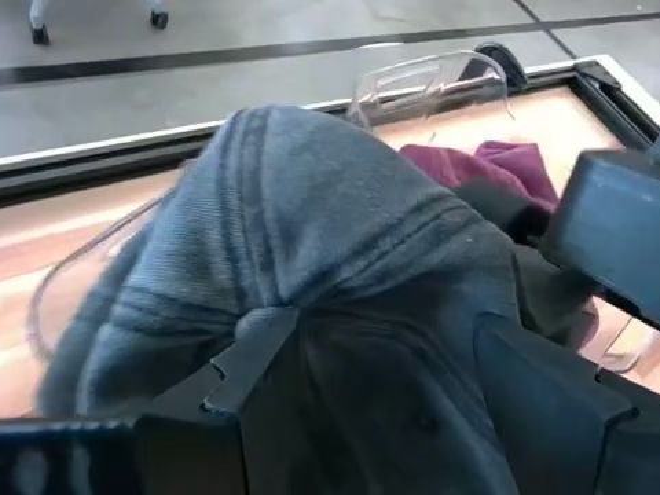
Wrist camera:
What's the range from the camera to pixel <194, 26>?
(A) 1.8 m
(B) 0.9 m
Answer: A
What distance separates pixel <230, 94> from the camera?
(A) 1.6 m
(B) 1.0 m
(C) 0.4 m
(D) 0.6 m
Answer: A
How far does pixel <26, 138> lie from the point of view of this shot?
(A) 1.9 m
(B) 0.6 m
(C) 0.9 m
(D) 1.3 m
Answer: D
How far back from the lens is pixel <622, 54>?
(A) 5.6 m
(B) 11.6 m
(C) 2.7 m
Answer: C
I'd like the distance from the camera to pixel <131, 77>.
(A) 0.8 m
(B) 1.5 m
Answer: B
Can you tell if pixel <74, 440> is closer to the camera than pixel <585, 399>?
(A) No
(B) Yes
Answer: B
